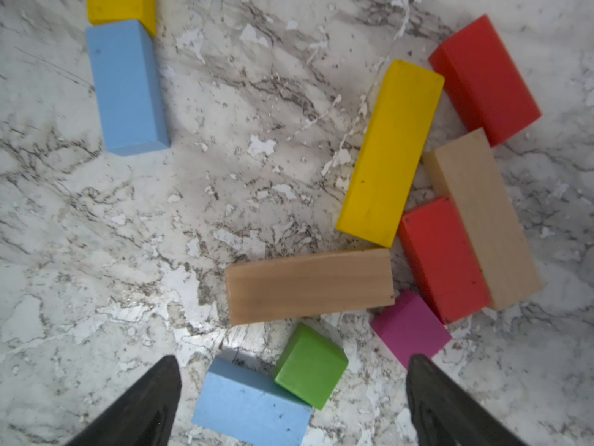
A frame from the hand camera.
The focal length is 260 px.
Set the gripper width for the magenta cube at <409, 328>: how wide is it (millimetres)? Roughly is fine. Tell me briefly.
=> It's about 30 mm across.
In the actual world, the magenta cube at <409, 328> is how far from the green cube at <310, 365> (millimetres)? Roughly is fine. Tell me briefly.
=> About 57 mm.
